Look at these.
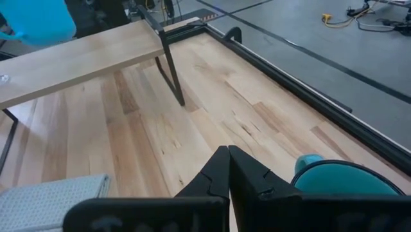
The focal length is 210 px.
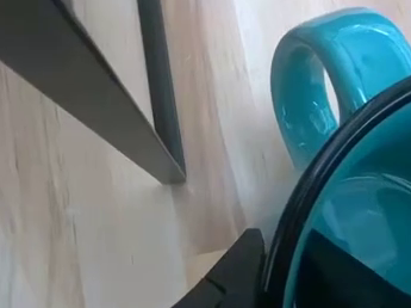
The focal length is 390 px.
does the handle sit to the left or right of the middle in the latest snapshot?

right

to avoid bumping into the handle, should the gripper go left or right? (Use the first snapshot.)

left

